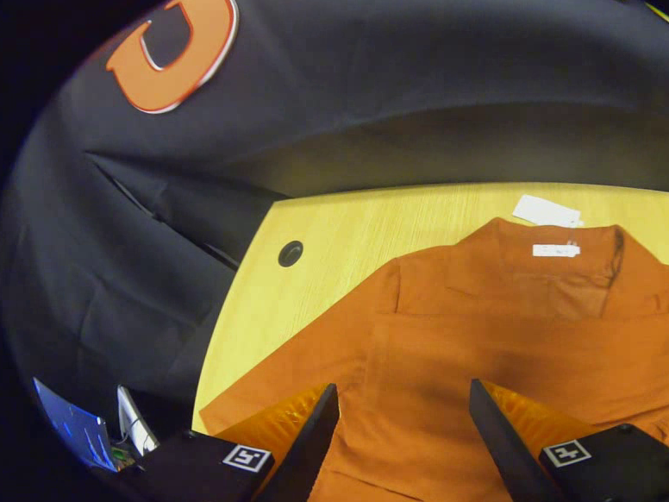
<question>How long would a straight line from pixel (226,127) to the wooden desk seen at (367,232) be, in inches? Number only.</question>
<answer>11.0</answer>
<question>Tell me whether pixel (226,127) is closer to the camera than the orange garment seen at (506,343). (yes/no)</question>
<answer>No.</answer>
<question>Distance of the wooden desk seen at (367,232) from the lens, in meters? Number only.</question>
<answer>0.420</answer>
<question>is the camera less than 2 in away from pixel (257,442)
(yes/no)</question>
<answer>No.</answer>
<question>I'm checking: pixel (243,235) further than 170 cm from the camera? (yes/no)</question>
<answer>No.</answer>
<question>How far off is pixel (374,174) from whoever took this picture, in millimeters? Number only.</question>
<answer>408</answer>
